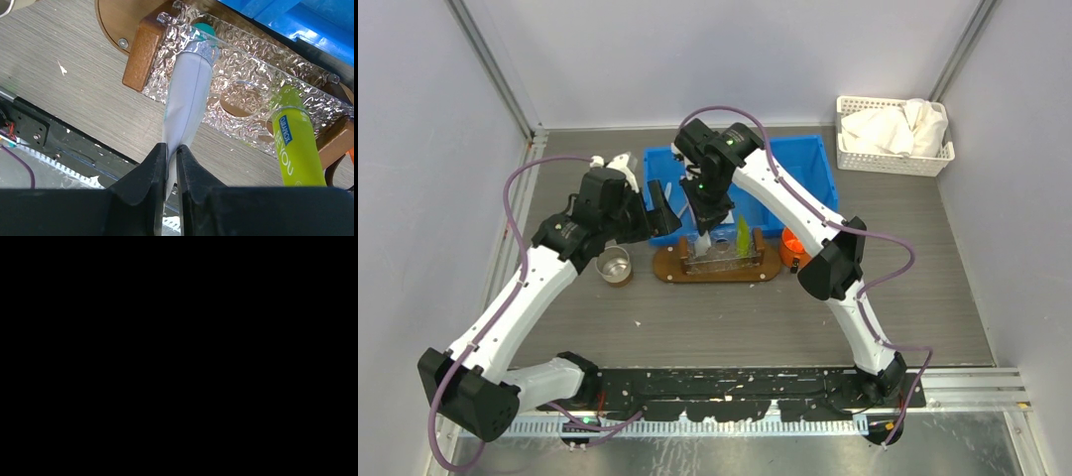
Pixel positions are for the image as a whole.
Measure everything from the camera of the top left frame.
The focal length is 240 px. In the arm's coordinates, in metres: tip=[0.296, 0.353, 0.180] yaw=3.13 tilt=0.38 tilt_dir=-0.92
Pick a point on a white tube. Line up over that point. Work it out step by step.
White tube: at (189, 91)
Going straight down, the gripper lands at: (205, 56)
Gap right in the picture ≈ 0.007 m, after correcting for the viewing angle (in raw pixels, the point is left of the landing spot)
Gap up in the picture ≈ 0.025 m, after correcting for the viewing angle (in raw pixels, the point is below the landing spot)
Picture right, in the arm's axes = (cos(yaw), sin(yaw)) = (cos(3.13), sin(3.13)) = (-1.000, 0.012)
Picture up, in the arm's axes = (-sin(yaw), cos(yaw)) = (-0.012, -1.000)
Move = gap right * picture right + gap up * picture up = 0.007 * (-1.000, 0.012) + 0.025 * (-0.012, -1.000) = (-0.007, -0.025) m
New position = tip + move = (0.296, 0.353) + (-0.007, -0.025) = (0.289, 0.328) m
Length of the move = sqrt((-0.007)^2 + (-0.025)^2) = 0.026 m
Lined up before moving (within 0.02 m)? 0.026 >= 0.02, so no
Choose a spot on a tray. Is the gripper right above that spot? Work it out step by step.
Tray: at (120, 2)
Going straight down, the gripper lands at: (205, 56)
Gap right in the picture ≈ -0.087 m
Gap up in the picture ≈ 0.060 m
Picture right, in the arm's axes = (cos(yaw), sin(yaw)) = (cos(3.13), sin(3.13)) = (-1.000, 0.012)
Picture up, in the arm's axes = (-sin(yaw), cos(yaw)) = (-0.012, -1.000)
Move = gap right * picture right + gap up * picture up = -0.087 * (-1.000, 0.012) + 0.060 * (-0.012, -1.000) = (0.086, -0.061) m
New position = tip + move = (0.296, 0.353) + (0.086, -0.061) = (0.382, 0.292) m
Length of the move = sqrt(0.086^2 + (-0.061)^2) = 0.105 m
Lined up (within 0.02 m)? 0.105 >= 0.02, so no
